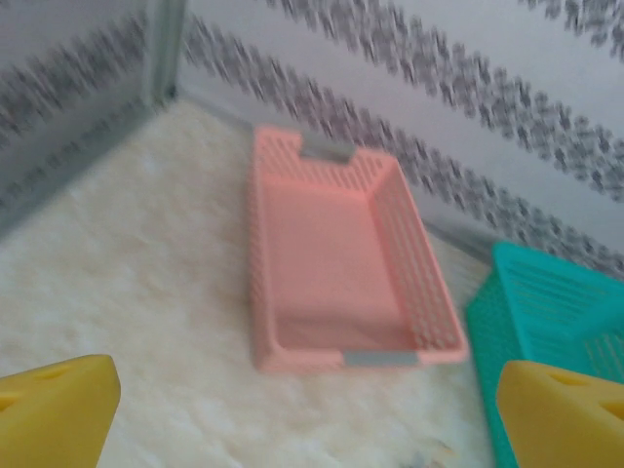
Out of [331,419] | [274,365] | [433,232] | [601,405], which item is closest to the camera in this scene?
[601,405]

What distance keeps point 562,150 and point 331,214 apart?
0.318 meters

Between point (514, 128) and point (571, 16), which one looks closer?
point (571, 16)

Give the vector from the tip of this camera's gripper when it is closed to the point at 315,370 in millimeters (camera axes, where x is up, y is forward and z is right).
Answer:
(-102, 301, 9)

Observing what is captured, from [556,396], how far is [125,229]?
424 millimetres

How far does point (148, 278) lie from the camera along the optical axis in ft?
1.295

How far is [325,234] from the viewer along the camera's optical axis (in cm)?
51.4

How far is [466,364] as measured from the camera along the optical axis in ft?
1.558

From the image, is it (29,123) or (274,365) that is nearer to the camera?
(274,365)

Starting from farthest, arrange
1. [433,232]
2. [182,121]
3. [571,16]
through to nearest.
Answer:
[433,232] > [182,121] > [571,16]

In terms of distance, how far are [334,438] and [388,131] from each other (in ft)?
1.347

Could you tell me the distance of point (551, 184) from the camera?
538 millimetres

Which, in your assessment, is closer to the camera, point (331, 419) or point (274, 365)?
point (274, 365)

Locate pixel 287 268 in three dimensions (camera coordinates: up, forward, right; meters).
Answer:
(-0.037, 0.459, -0.022)

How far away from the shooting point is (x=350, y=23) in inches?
18.91

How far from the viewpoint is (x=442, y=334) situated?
1.354 ft

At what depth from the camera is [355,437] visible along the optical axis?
0.374 metres

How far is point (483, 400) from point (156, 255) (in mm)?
412

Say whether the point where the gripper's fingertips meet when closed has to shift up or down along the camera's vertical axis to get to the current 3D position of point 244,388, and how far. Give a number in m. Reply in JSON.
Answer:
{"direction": "down", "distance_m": 0.109}

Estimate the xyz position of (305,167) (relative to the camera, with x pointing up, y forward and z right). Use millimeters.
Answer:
(96, 529, 0)

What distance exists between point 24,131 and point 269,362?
359 millimetres

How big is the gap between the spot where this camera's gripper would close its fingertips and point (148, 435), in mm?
287

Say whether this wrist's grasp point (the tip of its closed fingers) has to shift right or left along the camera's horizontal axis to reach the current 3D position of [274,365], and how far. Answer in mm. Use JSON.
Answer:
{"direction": "left", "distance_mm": 29}

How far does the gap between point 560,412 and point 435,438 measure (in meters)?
0.384

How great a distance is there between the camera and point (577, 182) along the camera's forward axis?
20.71 inches

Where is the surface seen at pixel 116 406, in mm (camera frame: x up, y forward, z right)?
(-43, 97, -48)

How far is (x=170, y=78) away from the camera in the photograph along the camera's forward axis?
600 millimetres
